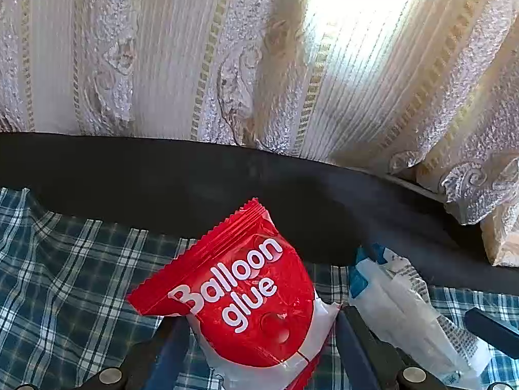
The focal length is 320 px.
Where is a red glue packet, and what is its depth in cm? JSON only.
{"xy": [241, 285], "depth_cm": 10.8}
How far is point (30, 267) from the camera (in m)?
0.176
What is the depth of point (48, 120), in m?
0.244
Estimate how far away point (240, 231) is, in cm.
11.8
